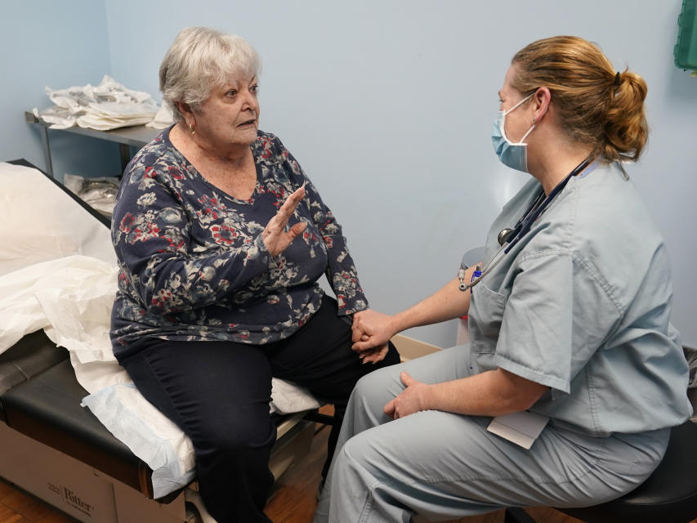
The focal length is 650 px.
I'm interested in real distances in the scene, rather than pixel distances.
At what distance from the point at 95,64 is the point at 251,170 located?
4.99 feet

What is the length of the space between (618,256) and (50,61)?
7.72 feet

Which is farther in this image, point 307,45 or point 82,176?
point 82,176

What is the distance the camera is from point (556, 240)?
1040 mm

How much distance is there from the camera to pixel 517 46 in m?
1.91

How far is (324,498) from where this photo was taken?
1421mm

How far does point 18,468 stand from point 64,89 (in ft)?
5.11

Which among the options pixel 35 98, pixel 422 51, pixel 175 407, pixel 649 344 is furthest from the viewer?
pixel 35 98

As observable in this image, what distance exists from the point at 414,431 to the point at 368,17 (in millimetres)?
1444

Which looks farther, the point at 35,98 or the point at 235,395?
the point at 35,98

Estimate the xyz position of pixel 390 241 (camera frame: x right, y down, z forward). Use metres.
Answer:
(0.15, -0.07, 2.35)

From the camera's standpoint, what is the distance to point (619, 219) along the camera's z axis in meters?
1.05

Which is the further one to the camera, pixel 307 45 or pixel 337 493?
pixel 307 45

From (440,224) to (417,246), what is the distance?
0.43ft

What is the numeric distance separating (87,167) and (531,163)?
86.5 inches

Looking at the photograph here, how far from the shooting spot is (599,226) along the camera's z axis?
40.8 inches

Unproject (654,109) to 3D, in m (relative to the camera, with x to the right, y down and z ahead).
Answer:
(0.84, -0.41, 1.76)

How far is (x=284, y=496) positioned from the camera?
178 centimetres

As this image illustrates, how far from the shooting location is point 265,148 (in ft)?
5.54

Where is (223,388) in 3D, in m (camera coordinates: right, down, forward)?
(-0.26, 0.27, 1.38)

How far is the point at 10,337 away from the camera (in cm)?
158

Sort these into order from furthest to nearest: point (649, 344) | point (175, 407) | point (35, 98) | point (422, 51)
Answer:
point (35, 98) → point (422, 51) → point (175, 407) → point (649, 344)

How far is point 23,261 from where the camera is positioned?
6.42ft
